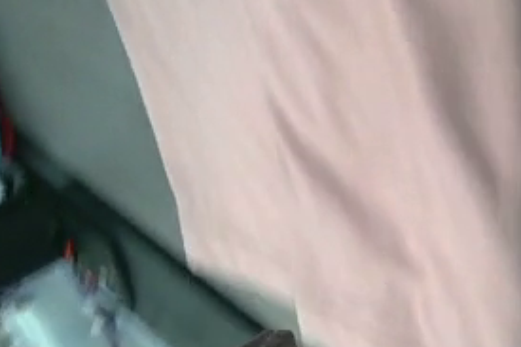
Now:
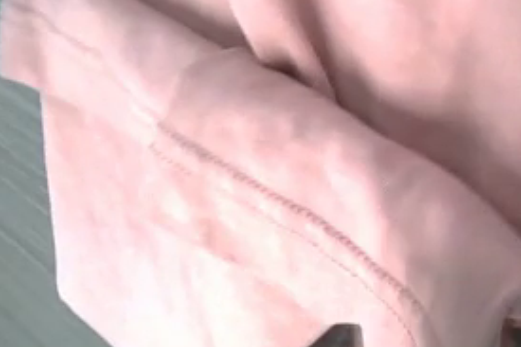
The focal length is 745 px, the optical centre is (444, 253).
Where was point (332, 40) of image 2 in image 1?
out of view
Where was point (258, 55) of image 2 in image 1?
out of view
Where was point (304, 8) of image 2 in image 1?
out of view
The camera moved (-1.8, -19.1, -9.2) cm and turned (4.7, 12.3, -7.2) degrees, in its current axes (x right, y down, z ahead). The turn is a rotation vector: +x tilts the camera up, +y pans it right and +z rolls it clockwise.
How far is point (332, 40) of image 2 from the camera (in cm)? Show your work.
In image 1: out of view, so can't triangulate
Depth ≈ 18.2 cm
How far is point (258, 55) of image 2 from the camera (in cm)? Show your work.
In image 1: out of view, so can't triangulate
Depth ≈ 19.2 cm
